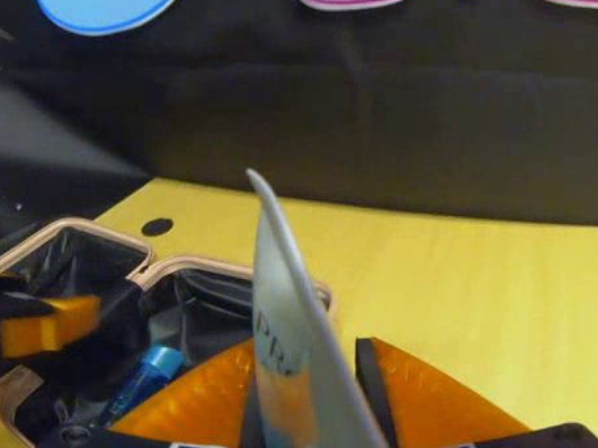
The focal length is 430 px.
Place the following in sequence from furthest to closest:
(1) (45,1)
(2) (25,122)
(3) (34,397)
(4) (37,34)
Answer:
(2) (25,122) > (4) (37,34) > (1) (45,1) > (3) (34,397)

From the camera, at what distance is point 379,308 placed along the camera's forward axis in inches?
17.85

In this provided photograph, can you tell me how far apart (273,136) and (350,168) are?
11.0 cm

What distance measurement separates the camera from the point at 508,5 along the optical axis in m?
0.291

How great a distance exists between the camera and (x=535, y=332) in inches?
14.57

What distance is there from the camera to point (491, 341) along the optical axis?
1.241 feet

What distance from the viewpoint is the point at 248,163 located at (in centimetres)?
59.6

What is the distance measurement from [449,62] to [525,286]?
291 mm

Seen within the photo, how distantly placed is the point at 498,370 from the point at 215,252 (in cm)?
40.6

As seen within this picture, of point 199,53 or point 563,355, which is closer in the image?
point 563,355

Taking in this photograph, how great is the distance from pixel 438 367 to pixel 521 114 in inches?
11.76

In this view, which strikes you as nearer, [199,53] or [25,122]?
[199,53]

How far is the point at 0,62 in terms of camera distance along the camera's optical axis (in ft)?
1.952

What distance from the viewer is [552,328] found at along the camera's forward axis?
14.44 inches

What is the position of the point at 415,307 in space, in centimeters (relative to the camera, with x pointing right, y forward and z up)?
(12.5, 44.2, -10.7)

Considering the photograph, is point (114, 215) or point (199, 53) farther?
point (114, 215)

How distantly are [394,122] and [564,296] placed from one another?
299 mm

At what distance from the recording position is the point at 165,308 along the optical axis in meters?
0.482

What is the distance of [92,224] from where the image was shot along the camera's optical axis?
56.5 centimetres

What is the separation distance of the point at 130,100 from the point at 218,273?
12.79 inches

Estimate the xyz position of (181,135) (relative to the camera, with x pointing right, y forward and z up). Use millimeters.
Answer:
(-176, 595, 145)

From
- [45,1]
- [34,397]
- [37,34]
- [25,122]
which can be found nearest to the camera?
[34,397]

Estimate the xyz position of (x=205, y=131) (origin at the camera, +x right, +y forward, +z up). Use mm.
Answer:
(-134, 570, 145)
